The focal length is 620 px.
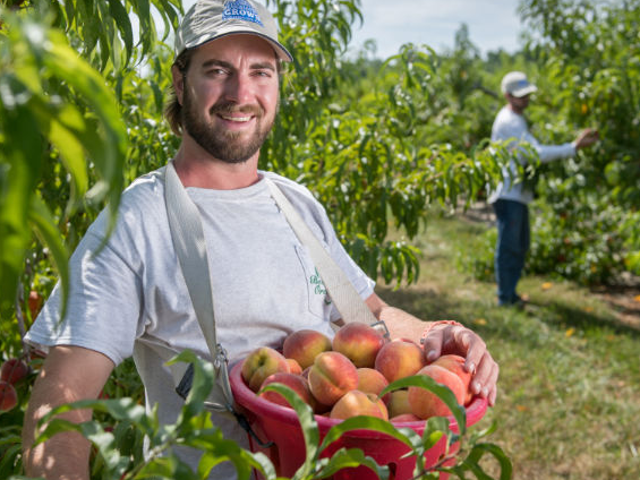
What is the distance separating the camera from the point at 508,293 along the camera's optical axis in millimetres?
5102

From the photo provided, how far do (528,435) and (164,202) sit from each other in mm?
2446

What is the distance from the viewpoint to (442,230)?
8308mm

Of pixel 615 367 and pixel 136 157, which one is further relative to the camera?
pixel 615 367

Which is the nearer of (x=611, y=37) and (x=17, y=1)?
(x=17, y=1)

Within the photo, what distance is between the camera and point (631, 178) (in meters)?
4.80

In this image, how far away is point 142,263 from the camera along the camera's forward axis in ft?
4.15

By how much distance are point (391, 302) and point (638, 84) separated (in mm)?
2514

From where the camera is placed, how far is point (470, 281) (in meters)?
6.08

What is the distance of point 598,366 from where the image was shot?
12.8 ft

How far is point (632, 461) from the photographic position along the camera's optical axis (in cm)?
285

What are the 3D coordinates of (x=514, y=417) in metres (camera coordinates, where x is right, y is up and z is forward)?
(1.02, -0.93, 3.26)

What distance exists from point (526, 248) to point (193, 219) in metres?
4.19

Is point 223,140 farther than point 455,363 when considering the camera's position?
Yes

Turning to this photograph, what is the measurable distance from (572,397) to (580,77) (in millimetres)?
2803

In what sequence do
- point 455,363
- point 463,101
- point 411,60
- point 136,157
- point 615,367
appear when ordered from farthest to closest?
point 463,101, point 615,367, point 411,60, point 136,157, point 455,363

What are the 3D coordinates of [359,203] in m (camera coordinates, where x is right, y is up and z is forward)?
(0.17, 0.15, 2.62)

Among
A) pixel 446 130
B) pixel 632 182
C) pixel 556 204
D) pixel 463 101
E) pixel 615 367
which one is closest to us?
pixel 615 367

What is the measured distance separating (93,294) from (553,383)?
3172 millimetres

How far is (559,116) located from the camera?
18.5 ft

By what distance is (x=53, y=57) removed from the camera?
0.37m

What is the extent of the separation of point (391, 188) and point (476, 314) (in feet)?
8.62

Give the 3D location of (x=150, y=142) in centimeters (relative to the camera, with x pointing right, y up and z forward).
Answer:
(-57, 33, 207)
